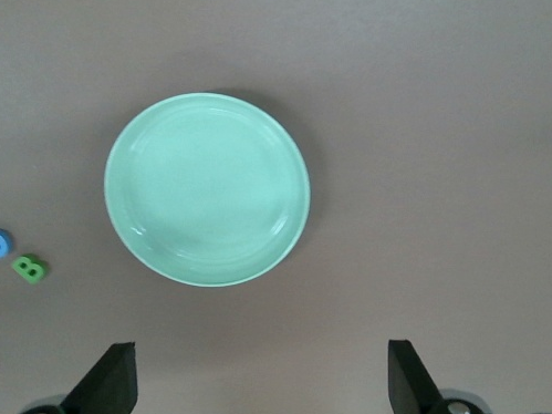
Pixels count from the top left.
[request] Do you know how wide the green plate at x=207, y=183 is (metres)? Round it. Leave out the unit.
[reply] 0.20
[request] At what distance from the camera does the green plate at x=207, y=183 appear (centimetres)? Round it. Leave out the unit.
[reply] 44
